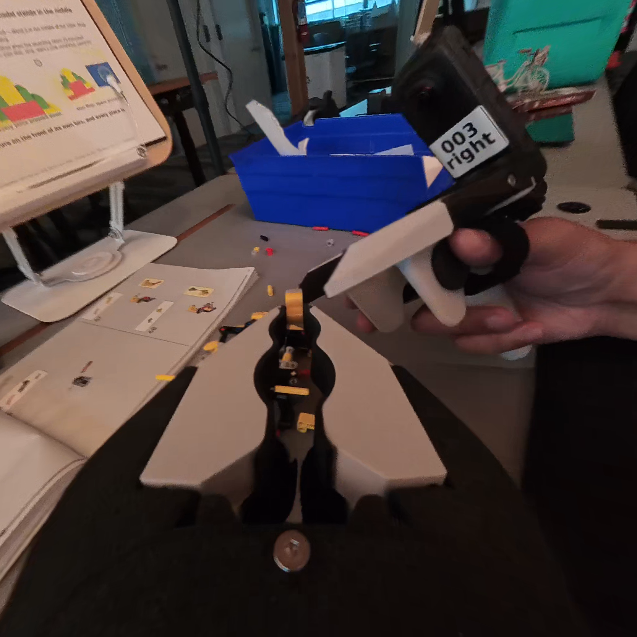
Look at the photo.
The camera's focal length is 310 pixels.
Judging by eye, the instruction board at pixel (23, 88) is 0.320m from the camera.
The distance from the instruction board at pixel (23, 88) to the point at (135, 140) is 0.109m.
The direct distance between the point at (221, 324) and the point at (73, 388) works out to 0.148m.
Judging by eye, the point at (290, 213) is 0.482m from the camera.
The straight-line distance between the point at (612, 474) and the point at (624, 514) is 0.020m.
The camera depth at the point at (612, 474) is 0.168m.
The range from the camera to the point at (221, 324) is 0.328m.
